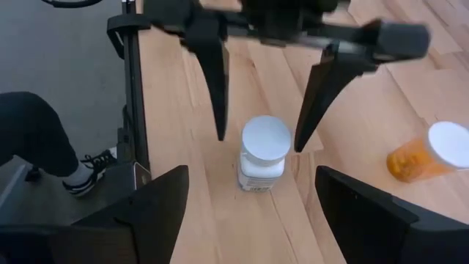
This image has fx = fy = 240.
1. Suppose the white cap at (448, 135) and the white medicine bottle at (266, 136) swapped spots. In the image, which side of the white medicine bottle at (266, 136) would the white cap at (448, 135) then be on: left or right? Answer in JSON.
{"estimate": "left"}
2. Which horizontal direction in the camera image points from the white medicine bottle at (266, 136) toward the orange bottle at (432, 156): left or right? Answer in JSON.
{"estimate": "right"}
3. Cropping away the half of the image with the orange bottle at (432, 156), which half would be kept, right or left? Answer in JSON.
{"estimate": "left"}
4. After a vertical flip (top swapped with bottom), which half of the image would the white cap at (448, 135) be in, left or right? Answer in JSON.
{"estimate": "right"}
